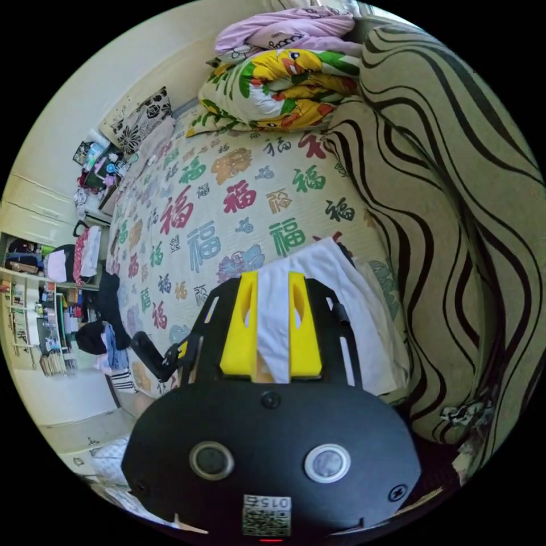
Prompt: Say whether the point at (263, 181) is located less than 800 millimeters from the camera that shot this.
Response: Yes.

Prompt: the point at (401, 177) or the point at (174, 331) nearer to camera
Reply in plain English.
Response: Out of the point at (401, 177) and the point at (174, 331), closest to the camera is the point at (401, 177).

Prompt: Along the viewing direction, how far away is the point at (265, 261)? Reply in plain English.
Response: In this image, the depth of the point at (265, 261) is roughly 377 millimeters.

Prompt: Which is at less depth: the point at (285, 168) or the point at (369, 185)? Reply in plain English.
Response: Out of the point at (285, 168) and the point at (369, 185), closest to the camera is the point at (369, 185).

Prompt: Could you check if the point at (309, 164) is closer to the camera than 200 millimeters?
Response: No.

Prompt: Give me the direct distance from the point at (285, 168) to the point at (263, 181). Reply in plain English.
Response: The real-world distance between the point at (285, 168) and the point at (263, 181) is approximately 74 millimeters.

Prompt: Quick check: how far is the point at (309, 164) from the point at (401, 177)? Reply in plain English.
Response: The 3D distance between the point at (309, 164) and the point at (401, 177) comes to 282 millimeters.

